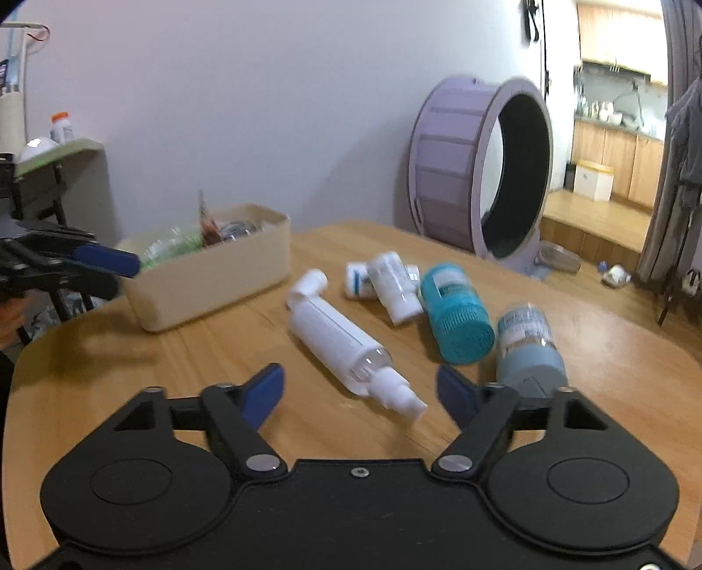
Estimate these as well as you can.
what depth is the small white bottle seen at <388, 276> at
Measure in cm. 28.7 centimeters.
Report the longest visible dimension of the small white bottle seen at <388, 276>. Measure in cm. 6.3 centimeters.
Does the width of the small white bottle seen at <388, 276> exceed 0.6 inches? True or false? True.
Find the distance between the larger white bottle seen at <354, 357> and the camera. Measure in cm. 21.0 centimeters.
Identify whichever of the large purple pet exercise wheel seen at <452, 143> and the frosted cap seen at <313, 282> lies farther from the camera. The large purple pet exercise wheel.
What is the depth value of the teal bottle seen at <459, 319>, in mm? 234 millimeters.
